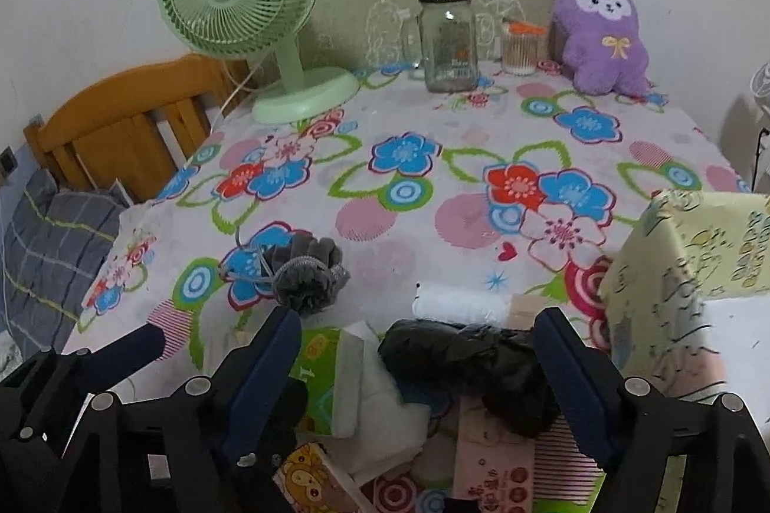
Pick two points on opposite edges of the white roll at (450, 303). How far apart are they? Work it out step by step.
Actual size ≈ 5.7 cm
Opposite edges: (415, 298), (508, 313)
Apparent size = √((508 - 415)² + (313 - 298)²) = 94 px
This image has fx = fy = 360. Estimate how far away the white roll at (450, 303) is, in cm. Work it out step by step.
Distance from the camera = focal length × actual size / apparent size = 360 × 5.7 / 94 = 21.8 cm
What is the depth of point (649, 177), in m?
0.302
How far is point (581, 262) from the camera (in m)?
0.242
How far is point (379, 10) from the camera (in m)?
0.526
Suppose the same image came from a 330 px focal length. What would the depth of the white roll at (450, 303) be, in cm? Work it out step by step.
Distance from the camera = focal length × actual size / apparent size = 330 × 5.7 / 94 = 20.0 cm
